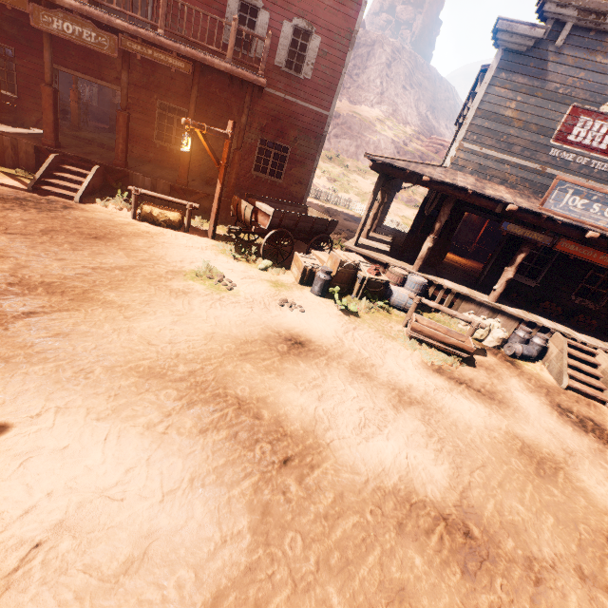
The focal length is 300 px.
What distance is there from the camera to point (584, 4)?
791 cm

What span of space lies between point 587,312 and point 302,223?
998 centimetres

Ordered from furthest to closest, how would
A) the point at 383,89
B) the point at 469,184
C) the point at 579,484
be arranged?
the point at 383,89 > the point at 469,184 > the point at 579,484

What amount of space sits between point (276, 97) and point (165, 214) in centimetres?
717

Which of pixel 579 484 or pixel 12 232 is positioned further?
pixel 12 232

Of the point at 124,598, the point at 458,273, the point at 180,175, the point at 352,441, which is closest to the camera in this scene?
the point at 124,598

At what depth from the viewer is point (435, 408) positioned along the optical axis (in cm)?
541

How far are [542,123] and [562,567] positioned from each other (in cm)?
1100

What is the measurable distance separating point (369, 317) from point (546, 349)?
568 cm

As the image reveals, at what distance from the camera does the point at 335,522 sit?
3.13m

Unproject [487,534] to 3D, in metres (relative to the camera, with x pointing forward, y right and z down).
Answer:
(3.55, 2.15, 2.69)

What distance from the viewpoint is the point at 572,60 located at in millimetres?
8516

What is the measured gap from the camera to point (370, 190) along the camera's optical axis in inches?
1399

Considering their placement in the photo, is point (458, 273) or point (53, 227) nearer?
point (53, 227)

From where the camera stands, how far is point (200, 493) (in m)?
2.98

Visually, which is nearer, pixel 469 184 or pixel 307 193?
pixel 469 184

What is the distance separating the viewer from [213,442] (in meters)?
3.49

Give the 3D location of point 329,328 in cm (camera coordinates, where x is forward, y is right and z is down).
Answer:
(681, 56, 54)

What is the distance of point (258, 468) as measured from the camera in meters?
3.39

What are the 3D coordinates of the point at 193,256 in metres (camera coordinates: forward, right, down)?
(8.02, -2.92, -1.24)

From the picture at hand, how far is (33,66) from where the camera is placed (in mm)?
10773

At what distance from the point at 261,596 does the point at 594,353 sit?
10.9 metres

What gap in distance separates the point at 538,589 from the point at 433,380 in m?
3.39
